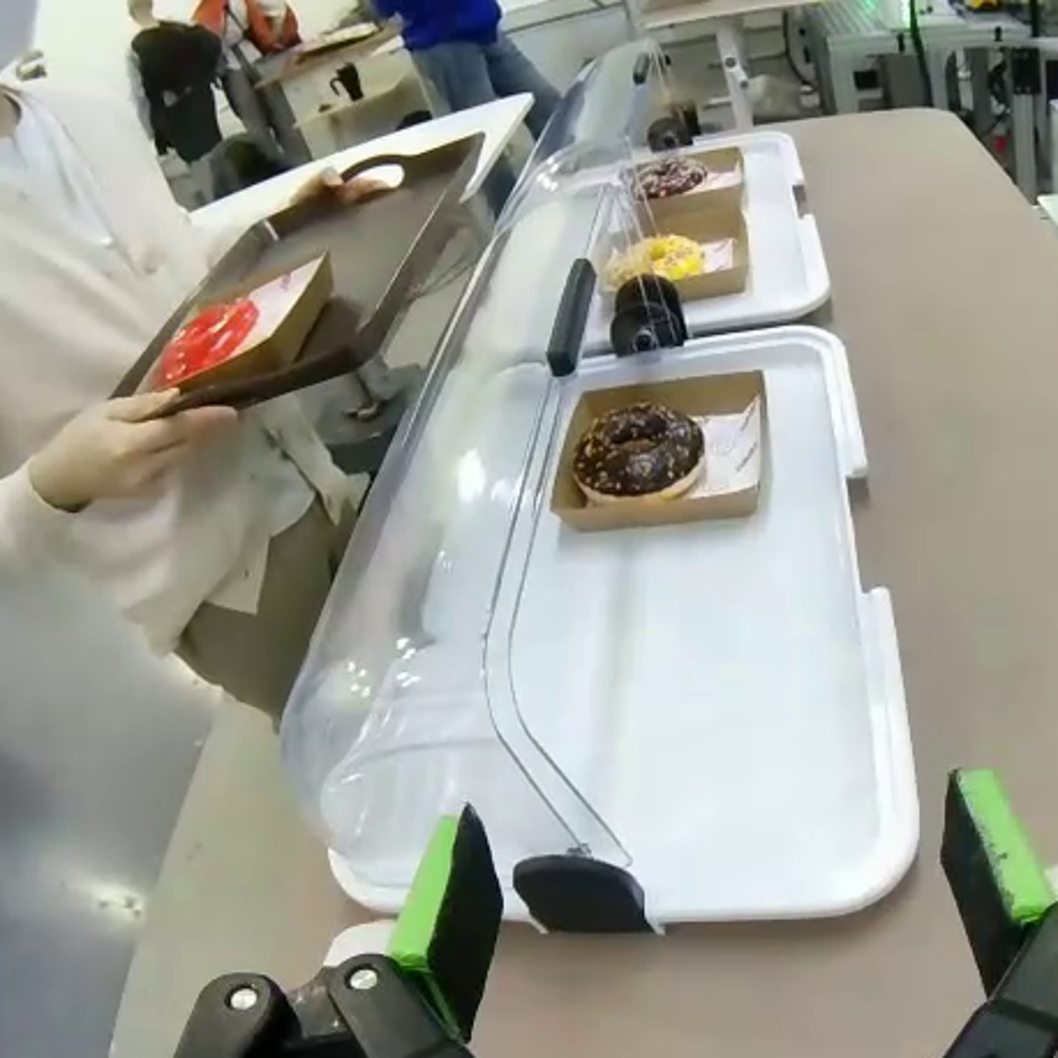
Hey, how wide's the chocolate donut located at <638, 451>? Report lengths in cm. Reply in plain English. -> Side to side, the width of the chocolate donut located at <638, 451> is about 9.0 centimeters.
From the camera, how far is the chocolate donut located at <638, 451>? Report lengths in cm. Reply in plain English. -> The chocolate donut located at <638, 451> lies at roughly 57.0 centimeters from the camera.
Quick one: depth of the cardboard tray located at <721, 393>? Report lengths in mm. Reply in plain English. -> Relative to the camera, the cardboard tray located at <721, 393> sits at a depth of 610 millimeters.
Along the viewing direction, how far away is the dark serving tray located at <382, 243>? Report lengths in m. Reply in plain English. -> The dark serving tray located at <382, 243> has a depth from the camera of 0.645 meters.
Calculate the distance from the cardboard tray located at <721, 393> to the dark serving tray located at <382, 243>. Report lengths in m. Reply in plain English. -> Measured in 3D, the distance from the cardboard tray located at <721, 393> to the dark serving tray located at <382, 243> is 0.313 meters.
